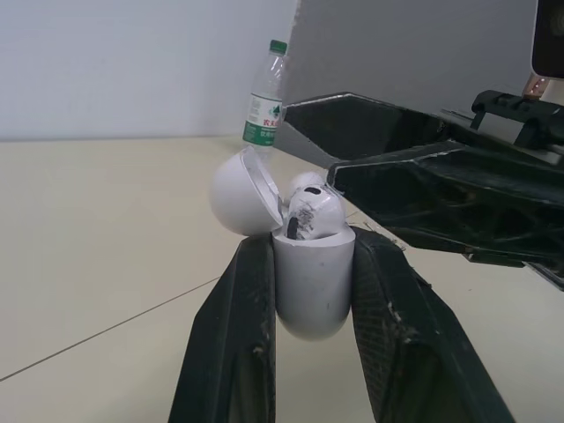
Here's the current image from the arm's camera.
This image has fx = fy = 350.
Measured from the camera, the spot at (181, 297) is 28.5 centimetres away.
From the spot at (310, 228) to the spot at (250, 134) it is 62.8 centimetres.
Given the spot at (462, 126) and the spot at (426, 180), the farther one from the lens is the spot at (462, 126).
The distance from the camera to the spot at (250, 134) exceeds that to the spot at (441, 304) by 62.1 centimetres.
